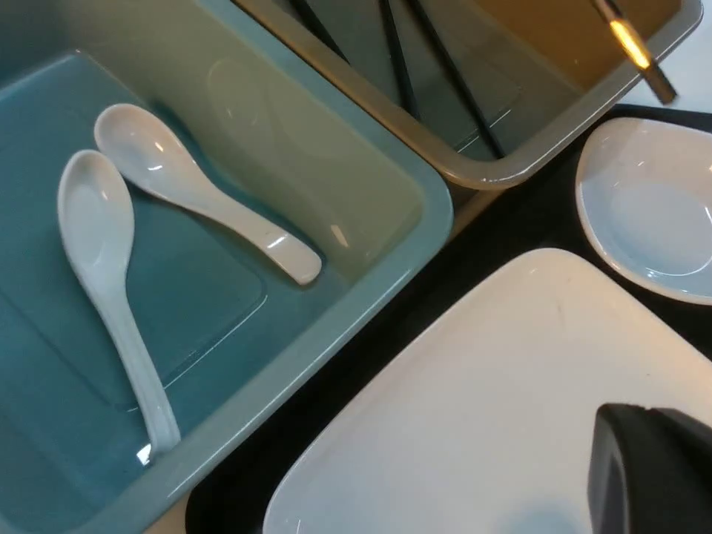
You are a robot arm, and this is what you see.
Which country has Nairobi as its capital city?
Nairobi is the capital city of Kenya.
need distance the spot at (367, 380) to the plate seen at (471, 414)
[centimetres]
5.5 centimeters
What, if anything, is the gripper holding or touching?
Nothing that can be seen.
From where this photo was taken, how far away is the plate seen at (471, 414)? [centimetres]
33.2 centimeters
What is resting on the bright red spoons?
The spoons are white, with nothing separate resting on them.
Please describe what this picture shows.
The picture shows two white spoons in a blue-green container, beside a brownish container holding dark, thin sticks, with a white rectangular tray or plate and a small white dish on a dark surface.
